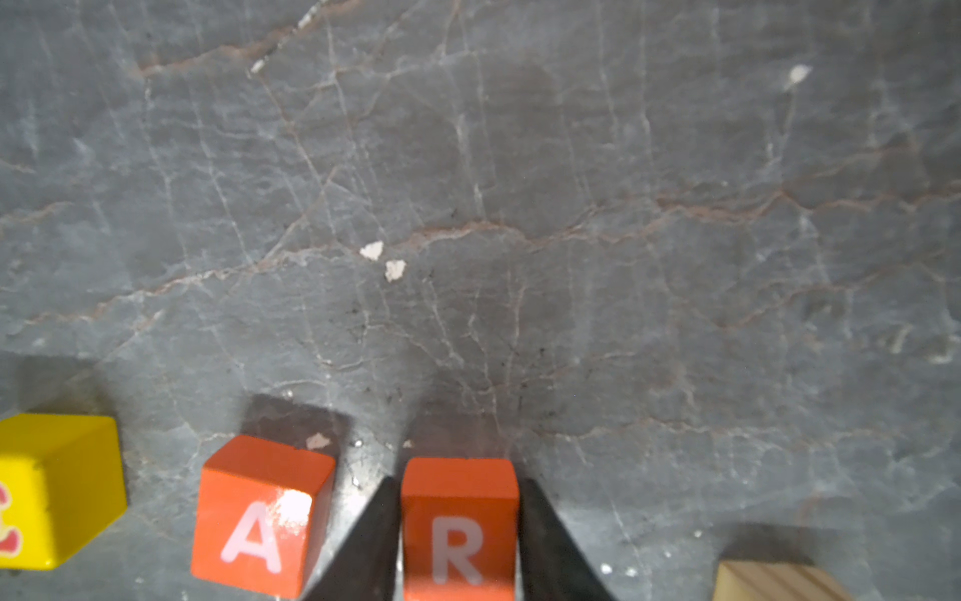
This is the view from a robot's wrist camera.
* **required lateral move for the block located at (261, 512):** left
